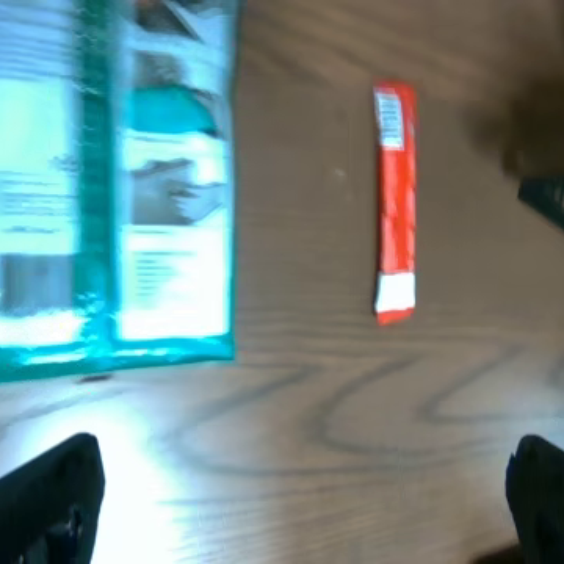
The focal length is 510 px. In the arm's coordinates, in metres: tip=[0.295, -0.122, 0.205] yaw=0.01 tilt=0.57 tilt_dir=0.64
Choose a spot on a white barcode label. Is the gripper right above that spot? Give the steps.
White barcode label: at (386, 101)
Going straight down, the gripper lands at: (131, 302)
Error right in the image: about 0.162 m
Error up in the image: about 0.120 m
Image right, in the arm's axes = (cos(yaw), sin(yaw)) = (cos(0.01), sin(0.01)) = (1.000, 0.010)
Image up, in the arm's axes = (-sin(yaw), cos(yaw)) = (-0.010, 1.000)
Move = error right * image right + error up * image up = 0.162 * (1.000, 0.010) + 0.120 * (-0.010, 1.000) = (0.161, 0.122) m
Target = tip + move = (0.295, -0.122) + (0.161, 0.122) = (0.456, 0.000) m
Distance to move = sqrt(0.161^2 + 0.122^2) = 0.202 m
Lined up (within 0.02 m)? 0.202 >= 0.02, so no
